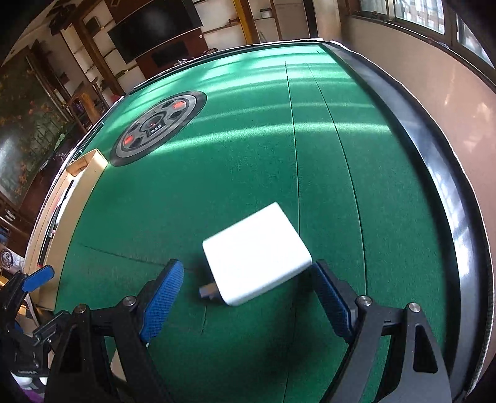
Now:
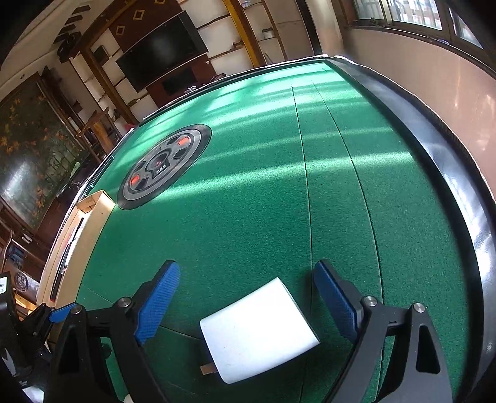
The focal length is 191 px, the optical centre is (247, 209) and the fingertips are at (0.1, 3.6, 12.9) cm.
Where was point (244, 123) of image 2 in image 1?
[238, 90]
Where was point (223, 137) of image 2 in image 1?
[218, 101]
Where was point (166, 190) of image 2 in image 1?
[162, 146]
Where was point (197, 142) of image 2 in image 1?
[193, 105]
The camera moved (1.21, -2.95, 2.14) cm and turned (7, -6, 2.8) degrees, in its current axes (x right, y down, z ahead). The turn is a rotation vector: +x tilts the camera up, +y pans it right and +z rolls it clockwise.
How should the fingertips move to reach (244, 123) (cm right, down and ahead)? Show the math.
Same point in image 1: (238, 90)
Lens distortion: too large to triangulate
Depth by eye ≈ 29.2 cm
Right of the camera ≈ -0.5 cm
Down from the camera ≈ -14.1 cm
From the fingertips = (right, down, depth) - fingertips = (-0.5, -14.1, 29.2) - (0.1, 3.6, 12.9) = (-0.6, -17.7, 16.3) cm
Between the fingers? no
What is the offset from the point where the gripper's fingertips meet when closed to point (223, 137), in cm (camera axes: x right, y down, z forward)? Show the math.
Same point in image 1: (218, 101)
Lens distortion: too large to triangulate
Depth by eye ≈ 28.5 cm
Right of the camera ≈ -3.9 cm
Down from the camera ≈ -11.4 cm
From the fingertips = (right, down, depth) - fingertips = (-3.9, -11.4, 28.5) - (0.1, 3.6, 12.9) = (-4.0, -15.0, 15.6) cm
Between the fingers? no
